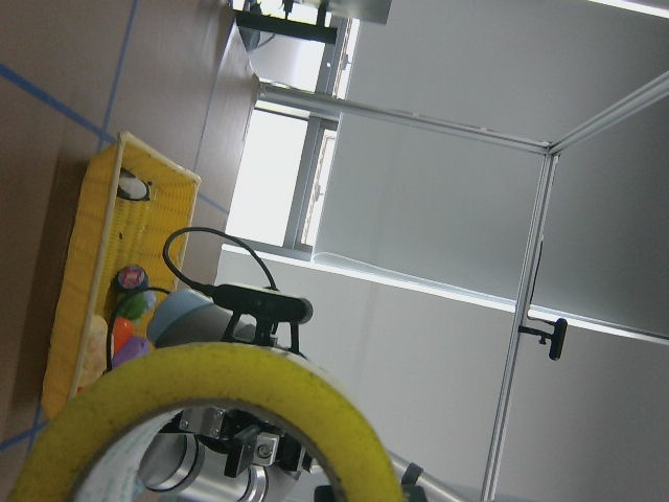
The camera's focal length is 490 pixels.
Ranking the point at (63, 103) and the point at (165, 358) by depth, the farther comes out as the point at (63, 103).
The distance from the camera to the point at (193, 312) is 0.531 meters.
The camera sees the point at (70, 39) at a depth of 0.568 meters.
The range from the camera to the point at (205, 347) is 0.113 meters.
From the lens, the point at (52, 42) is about 0.540 meters away.
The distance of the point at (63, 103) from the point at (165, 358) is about 0.583 meters.
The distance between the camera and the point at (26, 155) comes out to 0.540 meters.
